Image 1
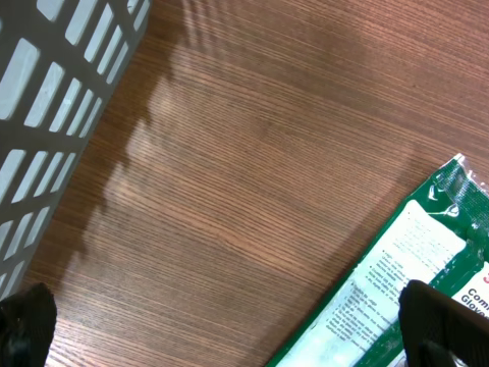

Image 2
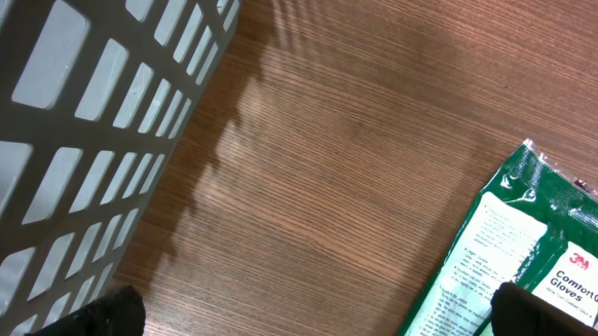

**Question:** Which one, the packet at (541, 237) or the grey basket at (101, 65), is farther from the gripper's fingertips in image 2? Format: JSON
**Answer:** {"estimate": "packet"}

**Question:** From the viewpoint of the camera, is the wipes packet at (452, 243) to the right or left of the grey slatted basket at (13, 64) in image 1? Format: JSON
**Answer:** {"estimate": "right"}

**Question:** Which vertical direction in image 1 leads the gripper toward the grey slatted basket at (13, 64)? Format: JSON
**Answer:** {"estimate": "up"}

